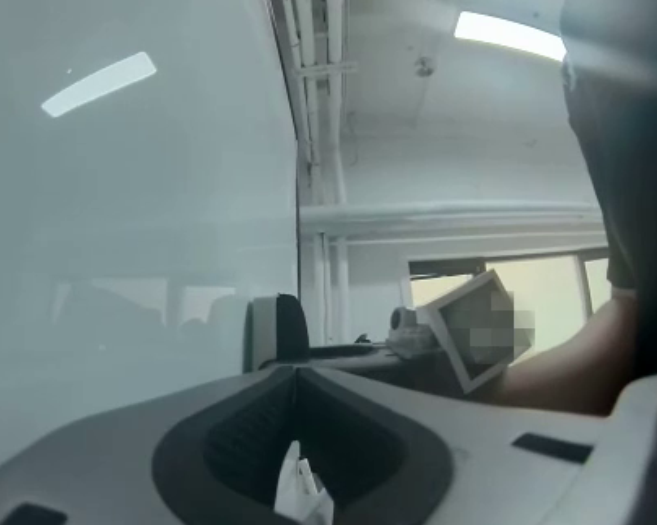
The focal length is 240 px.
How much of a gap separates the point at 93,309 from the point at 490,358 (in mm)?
206

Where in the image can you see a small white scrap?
(300,490)

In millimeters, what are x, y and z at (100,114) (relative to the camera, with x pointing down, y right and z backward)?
(-50, -76, -53)

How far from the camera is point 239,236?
7.85 inches

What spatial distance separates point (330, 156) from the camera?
7.176 ft

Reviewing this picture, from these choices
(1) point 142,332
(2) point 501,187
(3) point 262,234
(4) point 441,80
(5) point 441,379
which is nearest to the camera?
(1) point 142,332

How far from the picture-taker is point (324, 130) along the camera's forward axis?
221.6cm

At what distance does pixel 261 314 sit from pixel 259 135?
21.1cm

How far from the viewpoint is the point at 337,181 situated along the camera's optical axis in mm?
2025

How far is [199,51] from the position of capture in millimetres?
112

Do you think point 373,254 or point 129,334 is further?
point 373,254

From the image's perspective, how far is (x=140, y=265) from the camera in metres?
0.081

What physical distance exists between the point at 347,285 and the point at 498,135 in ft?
9.025

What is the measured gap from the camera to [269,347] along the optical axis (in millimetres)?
173

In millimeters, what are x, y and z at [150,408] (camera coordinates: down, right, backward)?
(49, -56, -61)

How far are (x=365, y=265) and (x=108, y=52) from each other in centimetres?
234.9

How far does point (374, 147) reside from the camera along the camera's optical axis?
99.02 inches

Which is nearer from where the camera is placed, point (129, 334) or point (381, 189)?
point (129, 334)
